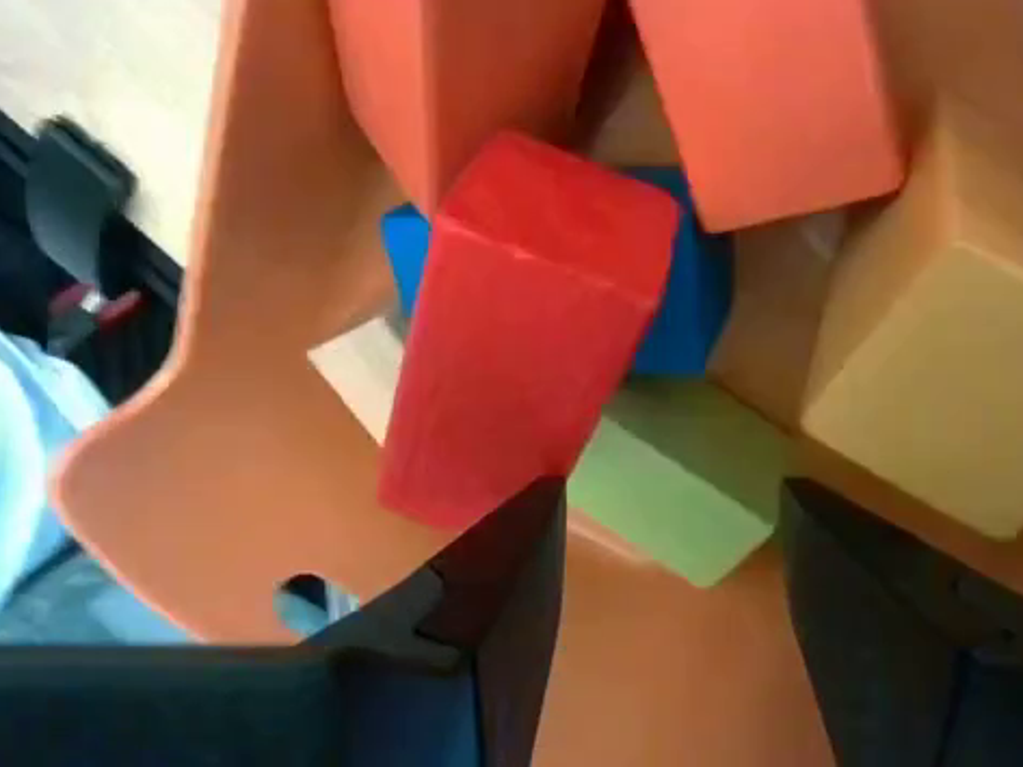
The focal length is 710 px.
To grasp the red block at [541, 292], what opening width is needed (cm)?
3.0 cm wide.
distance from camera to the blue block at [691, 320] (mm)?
Somewhere near 122 mm.
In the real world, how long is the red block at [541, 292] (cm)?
close to 6.5 cm
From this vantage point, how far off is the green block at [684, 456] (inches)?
Around 5.3 in.
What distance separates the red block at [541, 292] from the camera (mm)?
About 93 mm.
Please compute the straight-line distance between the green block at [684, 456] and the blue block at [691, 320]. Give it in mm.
My estimate is 28 mm.
